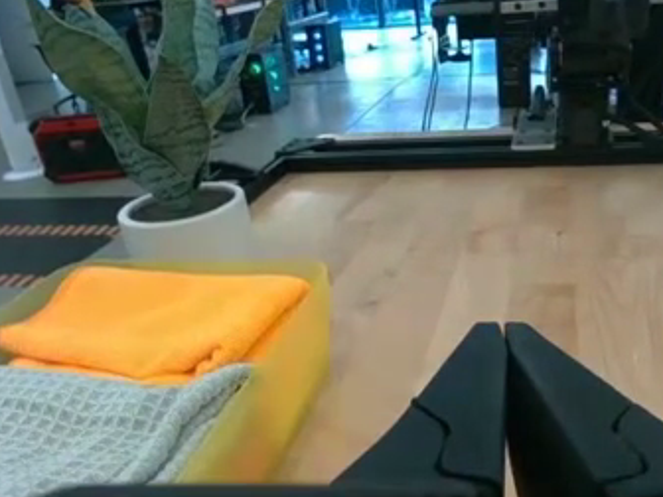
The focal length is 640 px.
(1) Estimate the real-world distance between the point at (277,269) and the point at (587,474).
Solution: 362 mm.
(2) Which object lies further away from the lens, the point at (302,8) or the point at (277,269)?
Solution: The point at (302,8).
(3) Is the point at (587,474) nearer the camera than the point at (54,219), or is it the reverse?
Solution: The point at (587,474).
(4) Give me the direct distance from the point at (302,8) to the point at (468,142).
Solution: 4168 mm.
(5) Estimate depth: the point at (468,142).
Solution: 789 mm.
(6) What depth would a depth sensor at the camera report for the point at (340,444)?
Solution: 352 mm.
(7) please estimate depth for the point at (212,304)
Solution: 389 mm.
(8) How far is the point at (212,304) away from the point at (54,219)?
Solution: 3428 mm.
